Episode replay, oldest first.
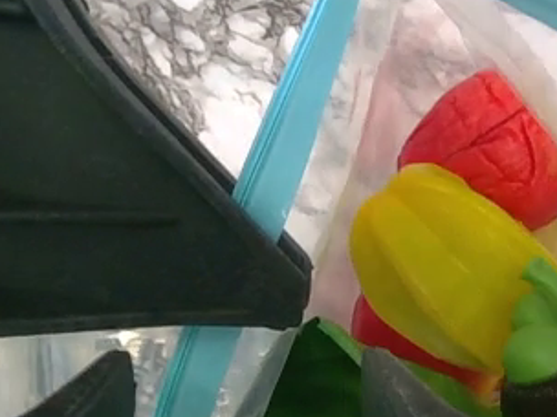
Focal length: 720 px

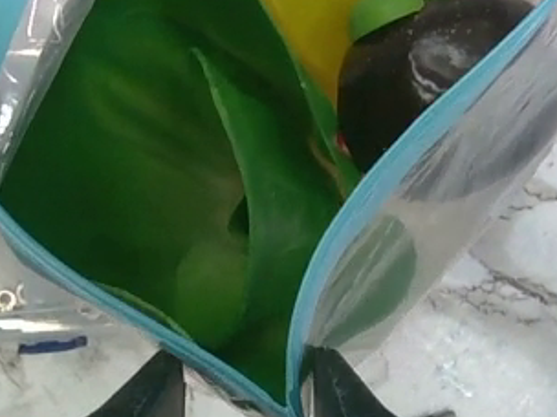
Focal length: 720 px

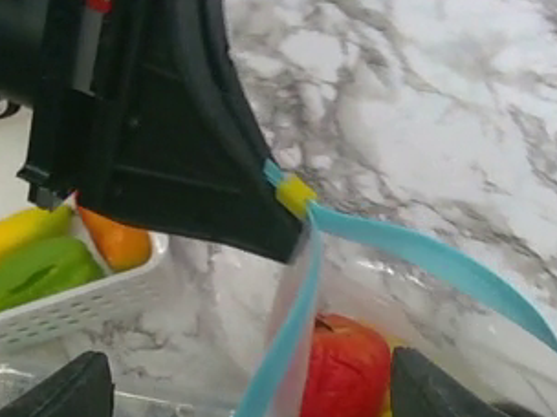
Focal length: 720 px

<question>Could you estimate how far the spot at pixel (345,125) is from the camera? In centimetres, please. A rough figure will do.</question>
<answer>56 cm</answer>
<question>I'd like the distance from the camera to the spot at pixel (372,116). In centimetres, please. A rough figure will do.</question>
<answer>56 cm</answer>
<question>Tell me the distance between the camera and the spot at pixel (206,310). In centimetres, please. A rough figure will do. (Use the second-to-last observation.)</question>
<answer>17 cm</answer>
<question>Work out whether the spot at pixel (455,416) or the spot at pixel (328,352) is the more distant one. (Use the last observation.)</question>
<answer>The spot at pixel (328,352)</answer>
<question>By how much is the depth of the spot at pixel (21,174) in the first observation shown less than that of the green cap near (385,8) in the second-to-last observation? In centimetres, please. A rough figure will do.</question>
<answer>5 cm</answer>
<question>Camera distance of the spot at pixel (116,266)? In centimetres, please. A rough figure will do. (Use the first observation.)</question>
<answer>15 cm</answer>
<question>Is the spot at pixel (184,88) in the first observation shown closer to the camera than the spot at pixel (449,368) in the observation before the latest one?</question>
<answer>No</answer>
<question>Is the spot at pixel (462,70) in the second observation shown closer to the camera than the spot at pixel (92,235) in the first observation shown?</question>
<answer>No</answer>
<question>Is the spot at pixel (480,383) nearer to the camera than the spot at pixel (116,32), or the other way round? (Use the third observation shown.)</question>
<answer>The spot at pixel (116,32)</answer>
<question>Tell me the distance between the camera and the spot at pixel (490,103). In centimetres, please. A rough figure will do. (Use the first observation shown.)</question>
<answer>28 cm</answer>
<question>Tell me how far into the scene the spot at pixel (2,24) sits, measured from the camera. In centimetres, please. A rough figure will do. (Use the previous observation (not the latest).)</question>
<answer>14 cm</answer>
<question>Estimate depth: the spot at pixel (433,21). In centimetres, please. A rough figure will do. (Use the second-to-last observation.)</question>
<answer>19 cm</answer>
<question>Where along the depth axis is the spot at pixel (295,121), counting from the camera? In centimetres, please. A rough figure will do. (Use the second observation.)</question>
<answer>18 cm</answer>
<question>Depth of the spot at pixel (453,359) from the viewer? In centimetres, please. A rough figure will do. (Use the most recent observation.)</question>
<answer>47 cm</answer>
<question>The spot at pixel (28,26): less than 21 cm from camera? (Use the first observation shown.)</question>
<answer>Yes</answer>
